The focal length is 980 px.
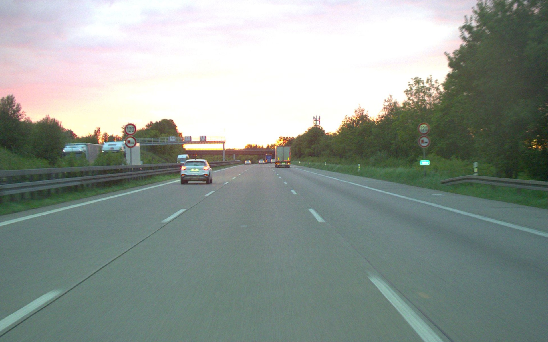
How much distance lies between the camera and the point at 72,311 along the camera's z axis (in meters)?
9.79

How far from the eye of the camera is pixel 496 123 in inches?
2212

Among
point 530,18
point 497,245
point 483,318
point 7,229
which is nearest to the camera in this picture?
point 483,318

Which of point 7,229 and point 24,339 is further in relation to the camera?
point 7,229

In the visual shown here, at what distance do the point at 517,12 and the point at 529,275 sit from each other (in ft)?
123

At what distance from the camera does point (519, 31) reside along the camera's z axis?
157 ft

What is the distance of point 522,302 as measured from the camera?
412 inches

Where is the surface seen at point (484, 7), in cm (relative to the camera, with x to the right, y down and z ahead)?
(1188, -889, 5475)

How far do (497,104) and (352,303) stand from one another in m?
45.5

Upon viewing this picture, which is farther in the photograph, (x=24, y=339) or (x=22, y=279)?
(x=22, y=279)

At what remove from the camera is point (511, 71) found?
5062 centimetres

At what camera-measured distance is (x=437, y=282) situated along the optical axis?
1222cm

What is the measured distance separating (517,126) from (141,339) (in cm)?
4376

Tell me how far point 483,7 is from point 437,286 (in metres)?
45.2

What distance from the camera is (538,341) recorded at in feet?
27.1

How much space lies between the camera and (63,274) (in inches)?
507

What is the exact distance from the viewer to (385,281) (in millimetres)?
12199

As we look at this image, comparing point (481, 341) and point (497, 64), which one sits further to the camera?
point (497, 64)

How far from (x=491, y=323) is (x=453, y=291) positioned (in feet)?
6.95

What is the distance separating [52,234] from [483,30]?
40857 millimetres

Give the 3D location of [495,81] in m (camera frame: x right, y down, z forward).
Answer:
(11.41, -4.37, 49.84)

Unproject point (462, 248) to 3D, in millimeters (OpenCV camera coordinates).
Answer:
(3233, 1367, 16625)

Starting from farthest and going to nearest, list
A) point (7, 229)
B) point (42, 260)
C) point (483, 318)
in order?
point (7, 229), point (42, 260), point (483, 318)
